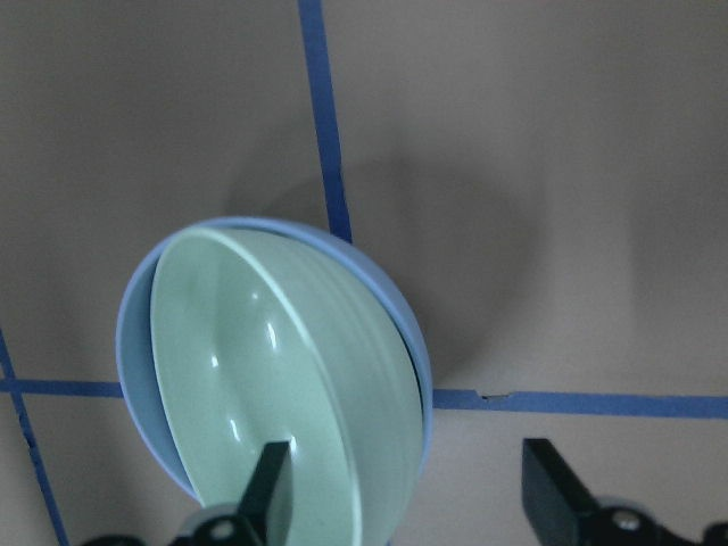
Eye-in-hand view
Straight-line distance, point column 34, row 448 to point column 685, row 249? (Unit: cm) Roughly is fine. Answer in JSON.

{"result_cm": 39}

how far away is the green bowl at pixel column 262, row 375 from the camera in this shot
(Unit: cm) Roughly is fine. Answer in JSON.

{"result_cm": 25}

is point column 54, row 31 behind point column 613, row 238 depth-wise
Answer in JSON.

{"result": true}

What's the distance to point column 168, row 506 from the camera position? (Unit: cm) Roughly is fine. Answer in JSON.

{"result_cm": 32}

